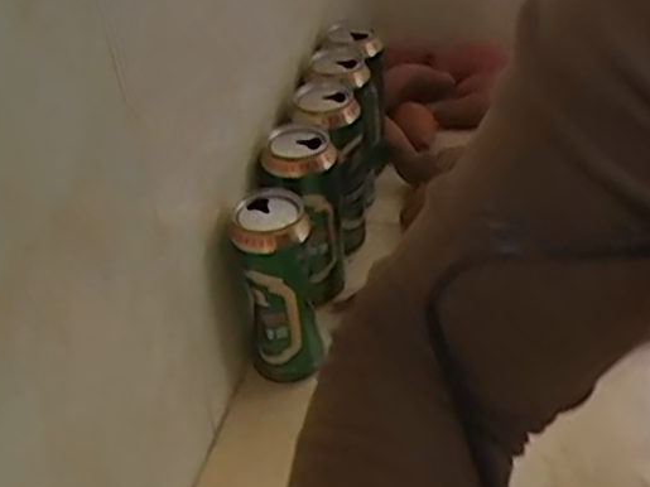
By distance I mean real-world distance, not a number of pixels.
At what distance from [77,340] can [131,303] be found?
6.6cm

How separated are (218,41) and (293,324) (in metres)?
0.23

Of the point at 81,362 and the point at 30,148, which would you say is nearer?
the point at 30,148

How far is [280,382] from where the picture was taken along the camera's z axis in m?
0.68

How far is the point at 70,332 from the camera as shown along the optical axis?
15.98 inches

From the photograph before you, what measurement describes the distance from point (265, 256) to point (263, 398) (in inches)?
5.70

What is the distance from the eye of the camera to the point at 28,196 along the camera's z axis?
0.37 meters

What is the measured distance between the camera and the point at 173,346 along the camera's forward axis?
0.55 meters

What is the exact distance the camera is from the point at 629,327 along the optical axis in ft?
1.02

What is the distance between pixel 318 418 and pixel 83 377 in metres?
0.16

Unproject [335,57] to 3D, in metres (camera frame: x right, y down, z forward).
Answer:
(0.009, -0.171, 0.764)

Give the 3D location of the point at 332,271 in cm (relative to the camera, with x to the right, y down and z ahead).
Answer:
(0.6, 2.6, 73.1)

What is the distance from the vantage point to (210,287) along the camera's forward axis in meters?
0.61

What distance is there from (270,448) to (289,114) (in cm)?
28.5

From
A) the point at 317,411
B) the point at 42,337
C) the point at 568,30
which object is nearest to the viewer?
the point at 568,30

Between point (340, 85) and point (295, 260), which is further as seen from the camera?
point (340, 85)

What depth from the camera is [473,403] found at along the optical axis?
12.56 inches

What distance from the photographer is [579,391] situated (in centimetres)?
34.1

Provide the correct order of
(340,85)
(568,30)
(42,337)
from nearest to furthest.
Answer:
(568,30) < (42,337) < (340,85)

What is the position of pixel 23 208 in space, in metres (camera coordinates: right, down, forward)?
(-0.140, -0.016, 0.373)

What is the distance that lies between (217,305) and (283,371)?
3.33 inches

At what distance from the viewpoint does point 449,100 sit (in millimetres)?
981

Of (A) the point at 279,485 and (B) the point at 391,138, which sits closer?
(A) the point at 279,485
